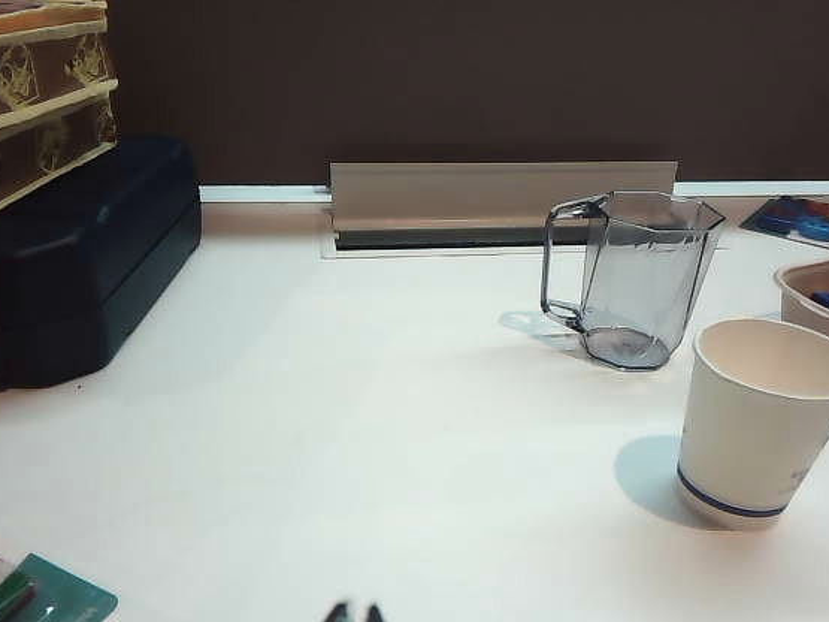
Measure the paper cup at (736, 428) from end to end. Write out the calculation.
True size ≈ 10.4 cm
Edge pixels: (687, 503), (805, 327)
Size in pixels = √((805 - 687)² + (503 - 327)²) = 212 px
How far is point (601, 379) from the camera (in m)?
0.45
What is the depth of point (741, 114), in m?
0.74
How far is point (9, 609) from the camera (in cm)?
24.0
